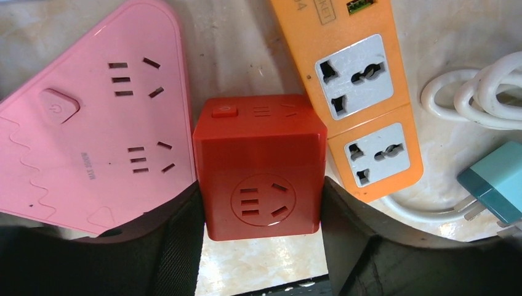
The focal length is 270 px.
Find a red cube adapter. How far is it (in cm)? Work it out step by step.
Location: (260, 135)
Edges: (197, 170), (325, 163)
Size in the image = sqrt((325 - 197)^2 + (170 - 163)^2) = 128 px
True size: about 5.7 cm
Distance = focal length * true size / size in the image = 270 * 5.7 / 128 = 12.0 cm
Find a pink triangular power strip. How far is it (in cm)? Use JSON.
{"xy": [96, 157], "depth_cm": 13.2}
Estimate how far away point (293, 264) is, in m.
0.236
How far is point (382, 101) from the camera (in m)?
0.139
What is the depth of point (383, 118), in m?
0.143
